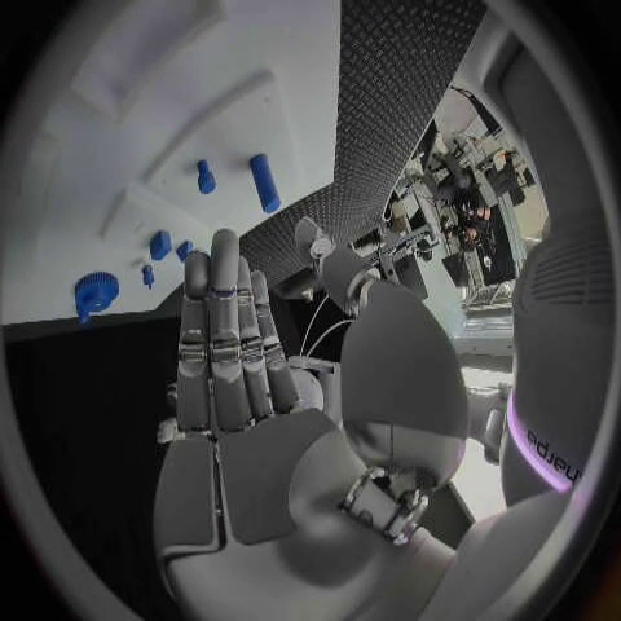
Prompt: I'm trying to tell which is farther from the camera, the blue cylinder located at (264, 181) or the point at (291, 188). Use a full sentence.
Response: Comparing how far the blue cylinder located at (264, 181) and the point at (291, 188) are from the camera, the farther is the point at (291, 188).

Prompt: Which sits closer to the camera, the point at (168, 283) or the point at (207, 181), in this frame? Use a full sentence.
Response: Between the point at (168, 283) and the point at (207, 181), the one closer to the camera is the point at (207, 181).

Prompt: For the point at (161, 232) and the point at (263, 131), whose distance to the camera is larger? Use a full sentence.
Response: From the camera's viewpoint, the farther of the point at (161, 232) and the point at (263, 131) is the point at (161, 232).

